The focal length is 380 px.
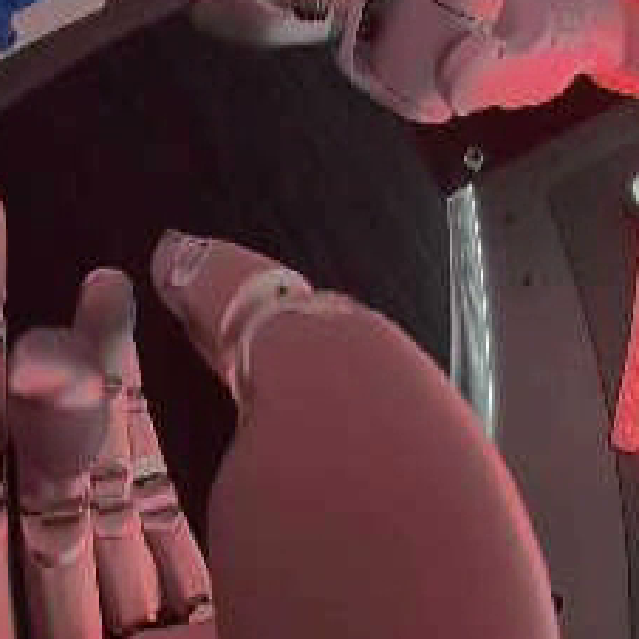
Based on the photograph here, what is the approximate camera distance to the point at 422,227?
204.0 cm

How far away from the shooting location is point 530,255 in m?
1.953

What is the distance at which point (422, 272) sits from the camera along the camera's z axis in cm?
185.9

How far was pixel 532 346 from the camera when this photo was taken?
167.5 centimetres

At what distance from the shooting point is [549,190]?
82.22 inches

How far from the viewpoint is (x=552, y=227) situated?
6.381 feet

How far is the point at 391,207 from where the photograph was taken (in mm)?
1747

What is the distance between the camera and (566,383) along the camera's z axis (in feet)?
4.846
